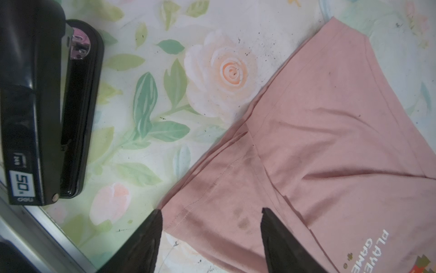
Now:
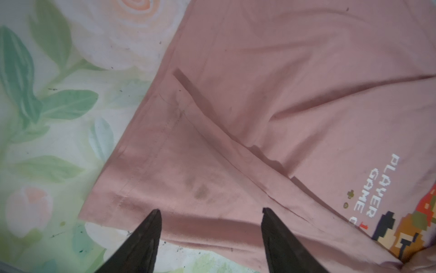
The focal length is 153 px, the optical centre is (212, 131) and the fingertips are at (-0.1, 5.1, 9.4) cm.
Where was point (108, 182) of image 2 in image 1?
[183, 196]
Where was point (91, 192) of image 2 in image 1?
[168, 201]
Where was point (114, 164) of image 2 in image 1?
[191, 184]
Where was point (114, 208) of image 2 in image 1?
[180, 219]
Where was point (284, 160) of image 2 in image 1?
[304, 212]
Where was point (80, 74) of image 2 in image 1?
[183, 113]
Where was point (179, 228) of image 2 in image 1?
[222, 249]
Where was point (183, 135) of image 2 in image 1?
[241, 174]
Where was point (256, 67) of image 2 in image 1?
[297, 139]
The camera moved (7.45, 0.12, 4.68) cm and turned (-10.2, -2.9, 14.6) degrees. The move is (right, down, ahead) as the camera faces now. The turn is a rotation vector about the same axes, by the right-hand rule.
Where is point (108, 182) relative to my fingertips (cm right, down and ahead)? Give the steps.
Same point in image 1: (183, 196)
Lens distortion: small
Corrected for the turn = (183, 196) rotated by (10.2, 2.9, -14.6) degrees = (205, 170)
Disparity in x = 205 - 108 = 97 px
Pixels from centre = 205 - 212 = -7 px
Depth = (focal length · move right - pixels from centre · move ahead) / disparity = (153 · 7.45 - (-7) · 4.68) / 97 = (1139.85 - (-32.76)) / 97 = 1172.61 / 97 = 12.1 cm
Right of the camera ≈ -8.2 cm
Down from the camera ≈ 3.7 cm
From the fingertips = (right, down, depth) - fingertips = (-8.2, 3.7, 12.1) - (-0.1, 5.1, 9.4) = (-8.1, -1.4, 2.7) cm
Between the fingers? no
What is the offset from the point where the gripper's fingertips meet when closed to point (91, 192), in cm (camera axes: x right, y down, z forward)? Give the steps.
Same point in image 1: (168, 201)
Lens distortion: small
Corrected for the turn = (168, 201) rotated by (10.2, 2.9, -14.6) degrees = (193, 177)
Disparity in x = 193 - 91 = 102 px
Pixels from centre = 193 - 212 = -19 px
Depth = (focal length · move right - pixels from centre · move ahead) / disparity = (153 · 7.45 - (-19) · 4.68) / 102 = (1139.85 - (-88.92)) / 102 = 1228.77 / 102 = 12.0 cm
Right of the camera ≈ -9.4 cm
Down from the camera ≈ 4.5 cm
From the fingertips = (right, down, depth) - fingertips = (-9.4, 4.5, 12.0) - (-0.1, 5.1, 9.4) = (-9.3, -0.6, 2.6) cm
Between the fingers? no
